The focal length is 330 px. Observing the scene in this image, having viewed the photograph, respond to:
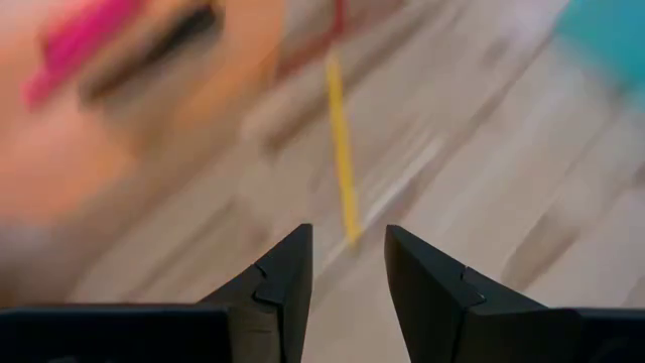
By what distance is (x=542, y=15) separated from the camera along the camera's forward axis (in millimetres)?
323

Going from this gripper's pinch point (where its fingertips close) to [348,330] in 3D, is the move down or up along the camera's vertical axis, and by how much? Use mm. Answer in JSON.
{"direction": "down", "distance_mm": 83}

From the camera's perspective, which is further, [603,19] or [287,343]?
[603,19]

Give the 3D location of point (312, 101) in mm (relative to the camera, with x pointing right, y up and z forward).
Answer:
(-10, 71, 279)

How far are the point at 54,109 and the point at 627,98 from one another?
0.497 metres

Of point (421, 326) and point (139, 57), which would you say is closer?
point (421, 326)

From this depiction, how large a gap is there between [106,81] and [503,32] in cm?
36.3

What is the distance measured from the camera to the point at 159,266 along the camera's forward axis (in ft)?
0.762

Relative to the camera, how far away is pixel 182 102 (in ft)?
0.887

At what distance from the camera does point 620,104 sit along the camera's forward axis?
0.297m

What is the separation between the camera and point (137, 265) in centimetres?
23.1

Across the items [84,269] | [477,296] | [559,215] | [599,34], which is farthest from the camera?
[599,34]

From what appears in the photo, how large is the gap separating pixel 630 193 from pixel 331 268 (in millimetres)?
260

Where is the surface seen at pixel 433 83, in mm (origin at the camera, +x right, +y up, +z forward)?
(98, 91, 291)

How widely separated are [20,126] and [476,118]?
0.370 metres

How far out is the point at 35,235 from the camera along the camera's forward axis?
0.231 metres

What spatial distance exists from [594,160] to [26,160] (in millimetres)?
459

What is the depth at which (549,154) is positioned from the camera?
27.7 cm

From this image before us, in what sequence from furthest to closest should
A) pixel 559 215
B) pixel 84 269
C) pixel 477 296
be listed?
pixel 559 215 > pixel 84 269 > pixel 477 296

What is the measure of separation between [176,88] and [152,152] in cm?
6.0

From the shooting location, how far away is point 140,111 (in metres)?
0.264

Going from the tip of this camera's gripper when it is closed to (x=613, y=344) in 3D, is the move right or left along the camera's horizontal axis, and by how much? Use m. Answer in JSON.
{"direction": "right", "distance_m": 0.023}

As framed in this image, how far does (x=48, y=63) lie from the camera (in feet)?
0.885

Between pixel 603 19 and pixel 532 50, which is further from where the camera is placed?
pixel 532 50

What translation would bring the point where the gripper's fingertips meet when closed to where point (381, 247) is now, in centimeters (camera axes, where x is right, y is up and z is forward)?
(3.3, -2.9, 13.7)

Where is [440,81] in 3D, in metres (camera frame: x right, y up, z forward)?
(0.105, 0.093, 0.293)

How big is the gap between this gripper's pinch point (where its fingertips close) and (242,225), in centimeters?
15.3
